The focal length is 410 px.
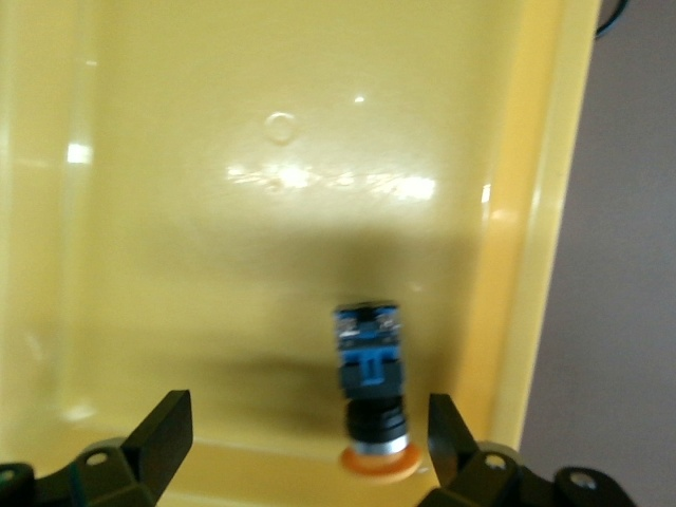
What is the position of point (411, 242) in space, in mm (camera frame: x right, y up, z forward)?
(36, 7, 208)

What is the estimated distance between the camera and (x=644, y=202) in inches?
8.04

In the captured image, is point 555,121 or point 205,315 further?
point 205,315

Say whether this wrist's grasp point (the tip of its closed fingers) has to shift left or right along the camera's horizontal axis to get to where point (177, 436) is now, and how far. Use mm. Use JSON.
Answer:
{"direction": "left", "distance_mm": 44}

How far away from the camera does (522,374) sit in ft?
0.638

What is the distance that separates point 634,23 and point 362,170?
14.9 centimetres

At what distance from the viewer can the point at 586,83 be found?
0.656ft

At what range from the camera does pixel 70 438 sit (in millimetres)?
215

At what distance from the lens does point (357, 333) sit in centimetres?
18.3

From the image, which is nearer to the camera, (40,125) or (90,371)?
(40,125)

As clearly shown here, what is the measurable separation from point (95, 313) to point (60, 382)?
0.144ft

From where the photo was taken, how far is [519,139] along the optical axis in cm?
19.1

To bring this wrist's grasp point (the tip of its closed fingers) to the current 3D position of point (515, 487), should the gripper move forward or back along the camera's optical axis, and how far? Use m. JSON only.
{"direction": "back", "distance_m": 0.067}

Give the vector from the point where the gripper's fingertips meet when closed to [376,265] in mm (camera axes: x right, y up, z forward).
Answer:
(29, 54, 46)

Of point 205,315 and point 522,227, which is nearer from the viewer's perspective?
point 522,227

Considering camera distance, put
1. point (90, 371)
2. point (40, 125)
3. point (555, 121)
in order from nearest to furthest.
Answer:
point (555, 121) < point (40, 125) < point (90, 371)

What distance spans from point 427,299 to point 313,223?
71 mm

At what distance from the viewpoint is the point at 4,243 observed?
19.1 centimetres

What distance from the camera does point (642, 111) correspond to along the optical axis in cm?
20.0

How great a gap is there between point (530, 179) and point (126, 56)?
20.5cm

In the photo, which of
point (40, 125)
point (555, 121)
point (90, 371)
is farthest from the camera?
point (90, 371)

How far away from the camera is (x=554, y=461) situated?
0.218 metres

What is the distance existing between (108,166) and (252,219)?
0.080m

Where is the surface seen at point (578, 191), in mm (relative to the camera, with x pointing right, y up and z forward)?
(120, 32, 205)

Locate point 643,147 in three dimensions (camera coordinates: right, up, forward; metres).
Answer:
(0.151, 0.054, 0.202)

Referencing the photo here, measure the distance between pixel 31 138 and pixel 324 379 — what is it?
0.610 ft

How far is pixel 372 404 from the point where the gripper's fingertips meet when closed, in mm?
34
